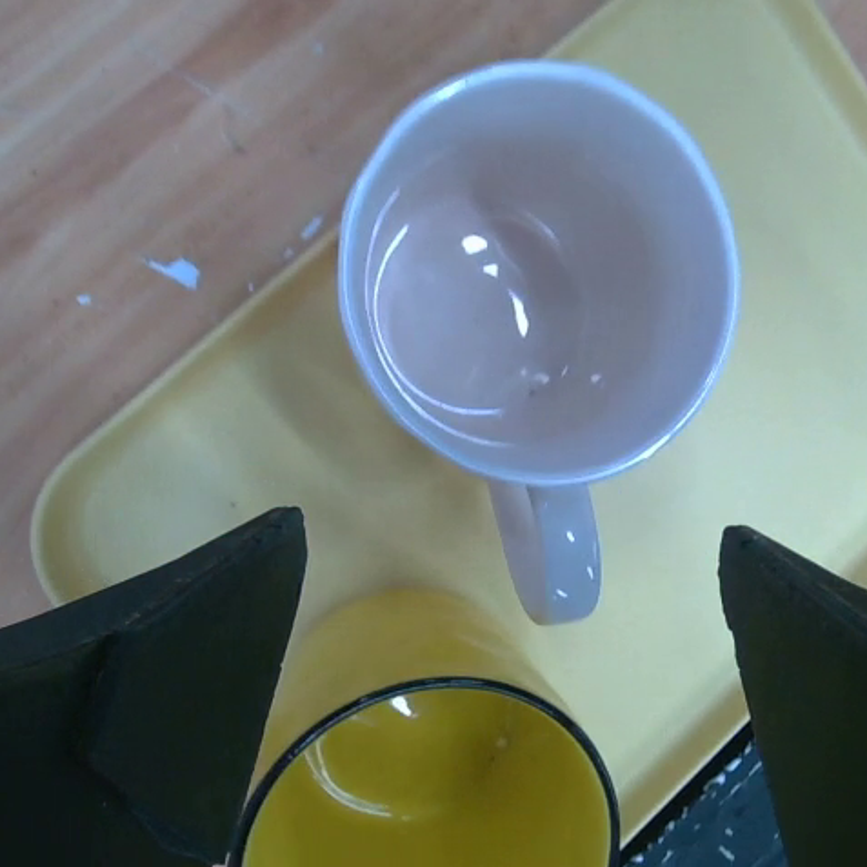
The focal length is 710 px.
- Does the pale pink ceramic mug have a width larger than 58 mm?
- Yes.
- The pale pink ceramic mug is how far from the camera? A rough figure will do.
- 231 mm.
